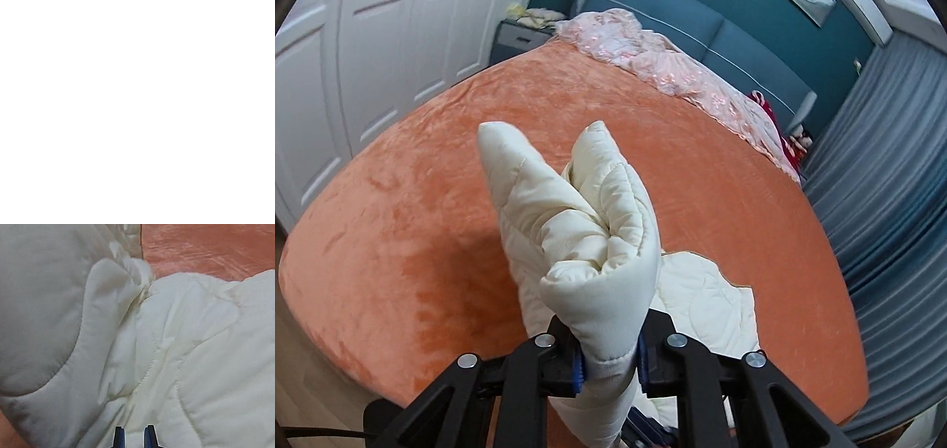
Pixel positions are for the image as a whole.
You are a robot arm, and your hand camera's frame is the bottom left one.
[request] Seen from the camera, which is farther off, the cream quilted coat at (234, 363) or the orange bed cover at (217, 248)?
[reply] The orange bed cover sits farther back.
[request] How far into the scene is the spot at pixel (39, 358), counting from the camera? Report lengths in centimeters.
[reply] The spot at pixel (39, 358) sits about 9.6cm away.
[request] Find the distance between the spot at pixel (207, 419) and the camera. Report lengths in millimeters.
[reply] Close to 113mm.
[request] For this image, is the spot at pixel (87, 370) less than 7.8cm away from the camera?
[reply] no
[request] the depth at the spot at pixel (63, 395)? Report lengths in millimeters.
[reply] About 103mm.
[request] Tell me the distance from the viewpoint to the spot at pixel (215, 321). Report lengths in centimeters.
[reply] Roughly 16.4cm.
